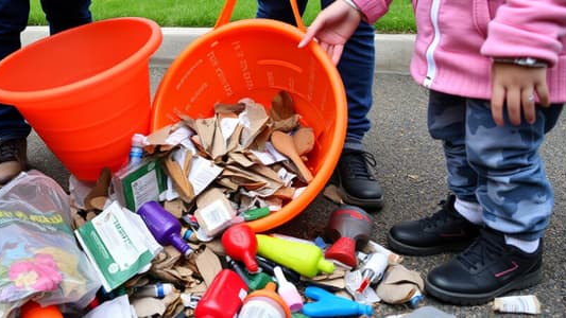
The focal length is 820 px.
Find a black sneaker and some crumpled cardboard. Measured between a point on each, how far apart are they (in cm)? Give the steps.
Black sneaker: at (485, 271), depth ≈ 154.3 cm
Crumpled cardboard: at (399, 284), depth ≈ 156.6 cm
Offset across the image ≈ 15.8 cm
Depth offset = 156.6 - 154.3 = 2.3 cm
Straight-line distance = sqrt(offset across the image^2 + depth offset^2) = sqrt(15.8^2 + 2.3^2) = 16.0 cm
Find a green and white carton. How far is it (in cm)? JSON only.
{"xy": [117, 245], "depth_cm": 156.9}
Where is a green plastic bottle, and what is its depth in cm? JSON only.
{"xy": [294, 255], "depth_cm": 158.1}
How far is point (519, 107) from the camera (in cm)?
135.1
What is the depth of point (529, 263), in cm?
154.2
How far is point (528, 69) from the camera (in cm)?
131.7
